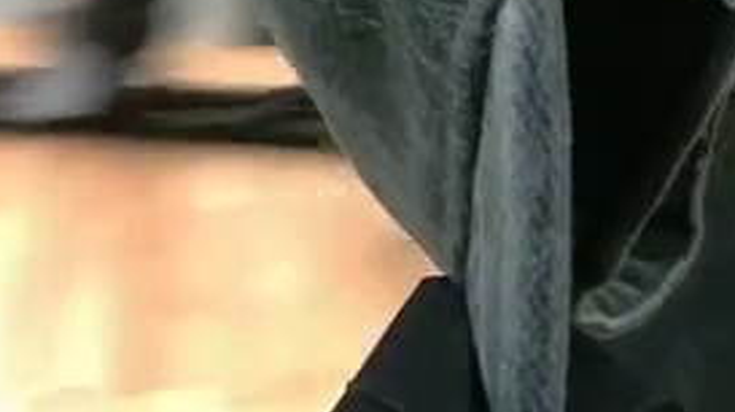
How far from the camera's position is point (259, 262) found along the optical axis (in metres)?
0.72

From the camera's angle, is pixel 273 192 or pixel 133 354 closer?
pixel 133 354

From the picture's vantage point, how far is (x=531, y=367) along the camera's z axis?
7.9cm

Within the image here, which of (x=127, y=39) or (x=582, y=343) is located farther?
(x=127, y=39)

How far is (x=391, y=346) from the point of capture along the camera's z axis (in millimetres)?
88

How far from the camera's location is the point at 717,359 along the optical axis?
0.556 feet

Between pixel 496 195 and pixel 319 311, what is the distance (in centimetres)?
62.5

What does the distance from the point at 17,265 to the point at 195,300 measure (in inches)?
5.41

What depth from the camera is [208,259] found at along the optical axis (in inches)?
28.29

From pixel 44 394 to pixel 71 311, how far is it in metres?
0.07

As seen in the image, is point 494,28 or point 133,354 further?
point 133,354

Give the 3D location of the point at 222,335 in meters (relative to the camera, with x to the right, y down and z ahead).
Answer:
(-0.108, 0.096, 0.663)

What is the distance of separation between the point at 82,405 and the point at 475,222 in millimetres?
565

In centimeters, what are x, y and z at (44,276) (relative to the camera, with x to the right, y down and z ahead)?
(-24.5, 5.3, 67.8)

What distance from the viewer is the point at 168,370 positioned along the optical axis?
632 millimetres

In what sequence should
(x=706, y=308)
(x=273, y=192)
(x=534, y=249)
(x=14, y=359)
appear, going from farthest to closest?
(x=273, y=192) > (x=14, y=359) > (x=706, y=308) > (x=534, y=249)

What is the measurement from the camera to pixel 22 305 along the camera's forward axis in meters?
0.65

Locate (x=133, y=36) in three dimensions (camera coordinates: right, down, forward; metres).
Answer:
(-0.200, -0.146, 0.753)

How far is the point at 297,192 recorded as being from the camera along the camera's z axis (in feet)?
2.62

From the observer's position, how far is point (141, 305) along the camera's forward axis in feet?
2.21

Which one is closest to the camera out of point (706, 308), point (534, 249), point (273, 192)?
point (534, 249)

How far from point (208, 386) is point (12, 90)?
35.6cm
